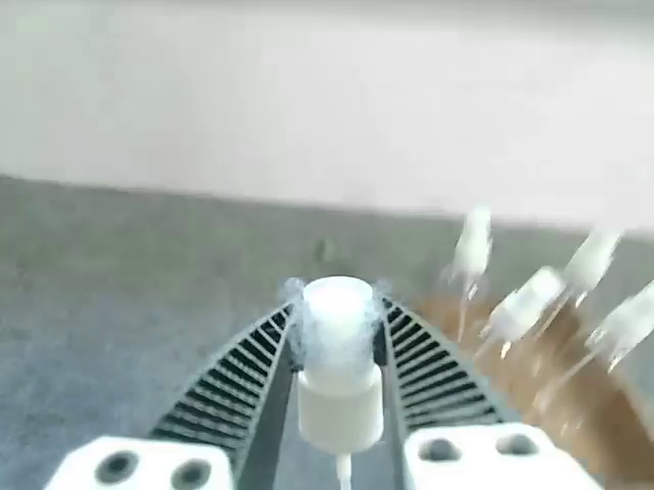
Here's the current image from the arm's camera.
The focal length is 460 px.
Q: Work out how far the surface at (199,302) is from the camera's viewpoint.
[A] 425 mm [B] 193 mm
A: A
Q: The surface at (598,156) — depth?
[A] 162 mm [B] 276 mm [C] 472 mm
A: C
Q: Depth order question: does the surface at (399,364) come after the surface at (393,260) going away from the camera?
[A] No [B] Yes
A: A
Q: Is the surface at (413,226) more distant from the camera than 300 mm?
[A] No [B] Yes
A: B
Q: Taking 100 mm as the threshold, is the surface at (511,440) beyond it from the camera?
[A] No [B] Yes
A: A
